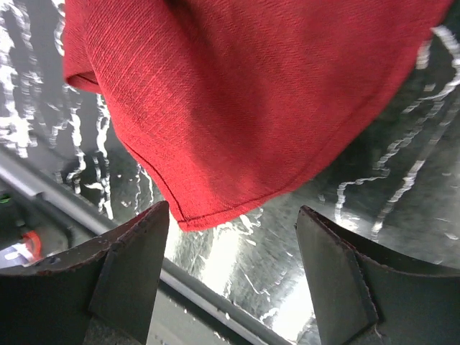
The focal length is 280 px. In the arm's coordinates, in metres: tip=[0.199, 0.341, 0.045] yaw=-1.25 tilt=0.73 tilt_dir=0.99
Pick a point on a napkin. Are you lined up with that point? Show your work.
Napkin: pixel (244, 94)
Where the gripper would land, going straight down: (239, 204)
Error right in the picture ≈ 0.000 m
Error up in the picture ≈ 0.059 m
Picture right, in the arm's axes = (cos(yaw), sin(yaw)) = (cos(-1.25), sin(-1.25)) = (0.315, -0.949)
Picture up, in the arm's axes = (-sin(yaw), cos(yaw)) = (0.949, 0.315)
Move = error right × picture right + error up × picture up = 0.000 × (0.315, -0.949) + 0.059 × (0.949, 0.315) = (0.056, 0.019) m
New position = tip + move = (0.199, 0.341) + (0.056, 0.019) = (0.255, 0.360) m
Length of the move = √(0.056² + 0.019²) = 0.059 m
Lined up (within 0.02 m)? 0.059 ≥ 0.02, so no
